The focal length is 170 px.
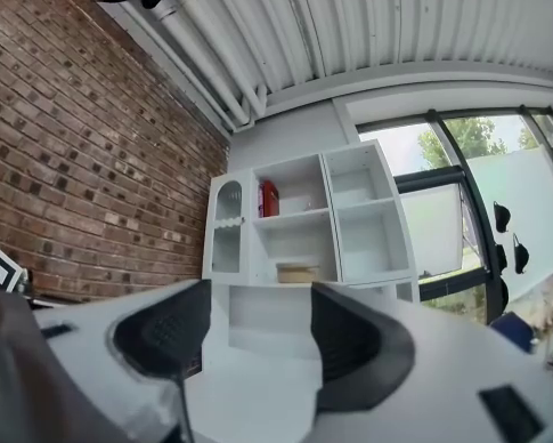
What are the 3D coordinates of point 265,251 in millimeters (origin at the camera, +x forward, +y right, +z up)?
(1004, -66, -178)

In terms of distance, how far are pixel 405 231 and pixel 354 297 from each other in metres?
0.751

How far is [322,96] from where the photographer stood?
1.296 metres

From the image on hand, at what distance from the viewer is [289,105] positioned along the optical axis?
1.376 m

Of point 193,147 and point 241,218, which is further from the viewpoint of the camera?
point 193,147

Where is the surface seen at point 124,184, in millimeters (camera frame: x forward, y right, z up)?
(602, -687, 151)

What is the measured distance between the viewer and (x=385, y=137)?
4.678 ft

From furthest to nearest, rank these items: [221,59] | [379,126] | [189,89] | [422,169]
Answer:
[379,126], [422,169], [189,89], [221,59]

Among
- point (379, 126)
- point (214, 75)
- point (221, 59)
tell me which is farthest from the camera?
point (379, 126)

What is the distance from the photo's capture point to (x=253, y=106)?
1.134m

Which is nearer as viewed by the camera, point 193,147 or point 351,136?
point 193,147

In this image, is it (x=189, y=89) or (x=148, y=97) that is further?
(x=189, y=89)

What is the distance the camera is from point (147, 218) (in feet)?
2.353

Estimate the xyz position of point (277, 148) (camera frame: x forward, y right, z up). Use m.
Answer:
(1.384, 0.015, 0.617)

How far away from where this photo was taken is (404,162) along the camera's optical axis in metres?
1.329

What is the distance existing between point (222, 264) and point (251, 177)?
1.647 ft

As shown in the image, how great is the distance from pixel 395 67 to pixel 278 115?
4.104ft

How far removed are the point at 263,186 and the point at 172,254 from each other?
0.648 metres

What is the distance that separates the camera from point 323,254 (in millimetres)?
970

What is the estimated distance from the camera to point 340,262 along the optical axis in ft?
2.288

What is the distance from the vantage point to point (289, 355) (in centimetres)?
94.1

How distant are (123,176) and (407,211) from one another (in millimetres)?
1811

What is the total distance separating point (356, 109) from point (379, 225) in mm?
1143
